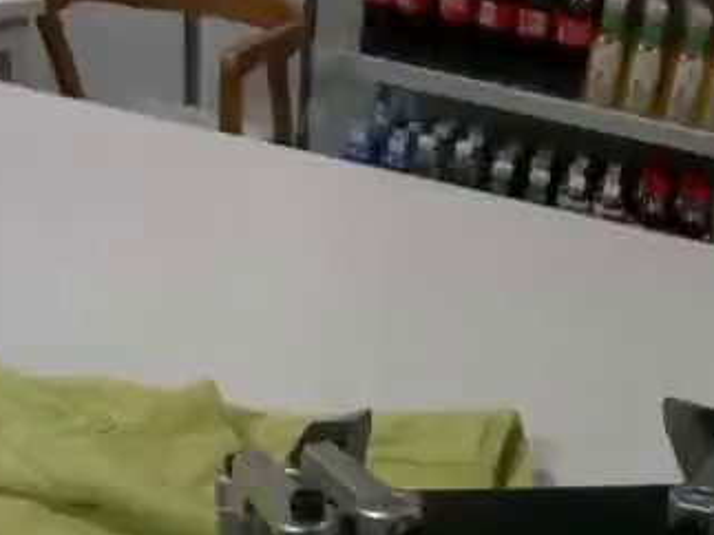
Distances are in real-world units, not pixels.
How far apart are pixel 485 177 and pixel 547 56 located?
26.8cm

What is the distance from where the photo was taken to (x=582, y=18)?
1239 mm

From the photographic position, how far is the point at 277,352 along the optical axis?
16.15 inches

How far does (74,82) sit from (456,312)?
1520 millimetres

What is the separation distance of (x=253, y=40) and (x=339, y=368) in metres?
1.152

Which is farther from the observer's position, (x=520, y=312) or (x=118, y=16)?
(x=118, y=16)

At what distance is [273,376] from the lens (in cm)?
39.0

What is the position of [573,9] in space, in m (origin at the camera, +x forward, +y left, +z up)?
(1.236, -0.378, 0.452)

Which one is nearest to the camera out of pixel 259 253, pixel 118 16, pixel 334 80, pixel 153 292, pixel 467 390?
pixel 467 390

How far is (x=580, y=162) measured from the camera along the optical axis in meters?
1.426

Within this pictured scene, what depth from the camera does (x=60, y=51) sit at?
170.8cm

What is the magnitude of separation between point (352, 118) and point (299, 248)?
1.061 m

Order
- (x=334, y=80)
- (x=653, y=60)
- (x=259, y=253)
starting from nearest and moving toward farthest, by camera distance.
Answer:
(x=259, y=253) < (x=653, y=60) < (x=334, y=80)

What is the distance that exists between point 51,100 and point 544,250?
1.616 feet

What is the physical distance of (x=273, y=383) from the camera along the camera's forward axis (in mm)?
386

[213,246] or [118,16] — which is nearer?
[213,246]

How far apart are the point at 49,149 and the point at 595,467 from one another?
50.7cm

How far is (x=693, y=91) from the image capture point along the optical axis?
1.202 meters

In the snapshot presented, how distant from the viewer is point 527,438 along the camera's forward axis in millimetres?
351

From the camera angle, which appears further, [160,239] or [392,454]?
[160,239]

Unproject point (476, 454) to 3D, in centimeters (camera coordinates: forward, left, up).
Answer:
(33.4, -5.5, -8.6)

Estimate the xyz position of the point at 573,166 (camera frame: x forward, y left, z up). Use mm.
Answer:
(1415, -433, 201)

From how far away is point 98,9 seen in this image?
2.221 m
